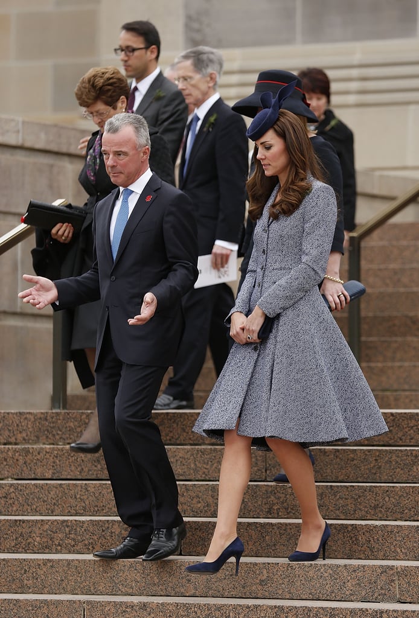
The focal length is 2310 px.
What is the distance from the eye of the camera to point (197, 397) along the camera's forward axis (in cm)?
1605

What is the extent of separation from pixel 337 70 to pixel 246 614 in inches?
577

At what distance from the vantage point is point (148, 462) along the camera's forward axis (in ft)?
34.7

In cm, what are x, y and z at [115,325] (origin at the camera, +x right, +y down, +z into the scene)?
(-44, 8, 1077)

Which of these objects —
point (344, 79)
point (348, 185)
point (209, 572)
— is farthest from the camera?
point (344, 79)

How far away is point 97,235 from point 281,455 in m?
1.63

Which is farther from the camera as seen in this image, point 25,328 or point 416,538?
point 25,328

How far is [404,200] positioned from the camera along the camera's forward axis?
1702 centimetres

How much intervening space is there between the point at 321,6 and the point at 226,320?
14418 millimetres

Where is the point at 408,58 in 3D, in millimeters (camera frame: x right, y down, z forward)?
(2057, -2594, 23906)

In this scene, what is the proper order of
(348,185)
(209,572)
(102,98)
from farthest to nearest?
(348,185) → (102,98) → (209,572)

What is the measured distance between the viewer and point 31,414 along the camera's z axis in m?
13.4

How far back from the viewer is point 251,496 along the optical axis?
11789 mm

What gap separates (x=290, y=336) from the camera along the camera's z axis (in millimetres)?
10234

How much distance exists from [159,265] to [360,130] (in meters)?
13.6

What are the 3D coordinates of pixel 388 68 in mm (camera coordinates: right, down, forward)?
(1867, -2509, 24109)

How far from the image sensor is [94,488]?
40.0ft

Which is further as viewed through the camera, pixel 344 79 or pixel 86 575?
pixel 344 79

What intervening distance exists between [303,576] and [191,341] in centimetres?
335

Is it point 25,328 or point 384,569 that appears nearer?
point 384,569

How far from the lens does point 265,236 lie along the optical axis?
10.6m

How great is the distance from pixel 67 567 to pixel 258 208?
1.96m

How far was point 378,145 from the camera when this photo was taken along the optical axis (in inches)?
956
